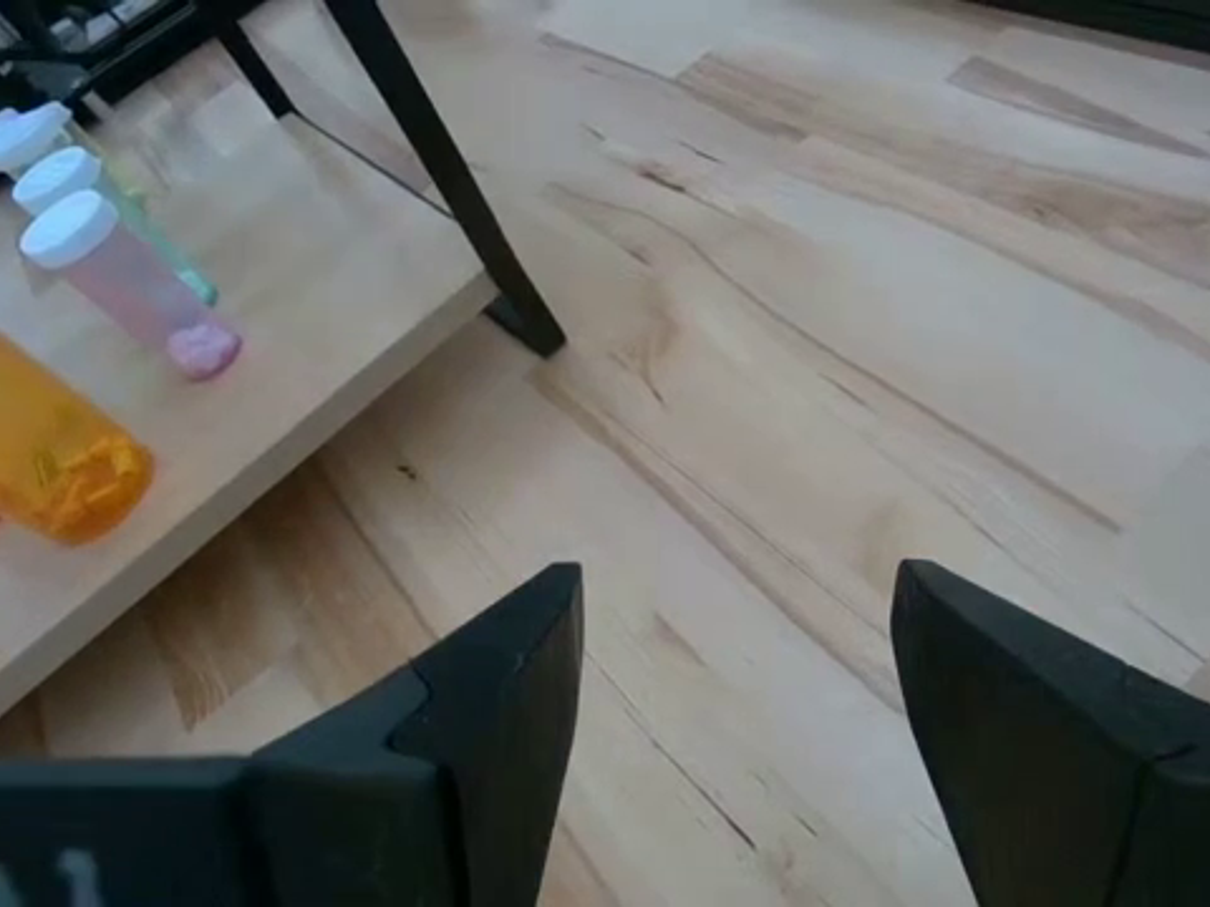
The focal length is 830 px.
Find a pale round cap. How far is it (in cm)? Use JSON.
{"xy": [64, 172], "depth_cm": 25.9}
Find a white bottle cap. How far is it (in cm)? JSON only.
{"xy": [76, 225], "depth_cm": 23.6}
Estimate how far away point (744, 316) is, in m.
0.279
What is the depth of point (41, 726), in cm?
27.1
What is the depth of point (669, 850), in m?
0.190
